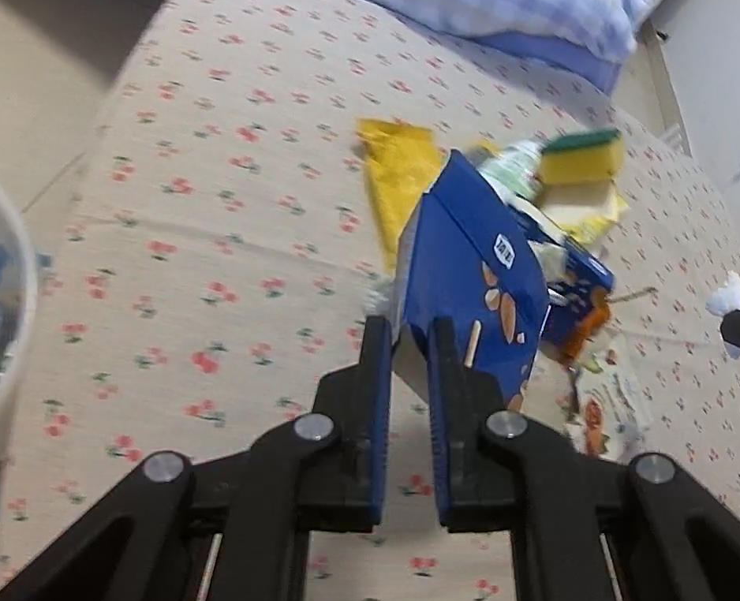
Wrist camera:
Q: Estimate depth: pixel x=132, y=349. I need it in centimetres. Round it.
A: 23 cm
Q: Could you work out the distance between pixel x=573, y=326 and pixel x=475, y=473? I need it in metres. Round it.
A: 0.25 m
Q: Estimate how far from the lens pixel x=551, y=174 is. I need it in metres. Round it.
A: 0.34 m
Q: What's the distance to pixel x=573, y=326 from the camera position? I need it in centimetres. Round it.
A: 30 cm
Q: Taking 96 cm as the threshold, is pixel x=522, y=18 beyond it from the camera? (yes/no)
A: No
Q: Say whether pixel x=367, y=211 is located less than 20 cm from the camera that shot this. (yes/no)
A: No
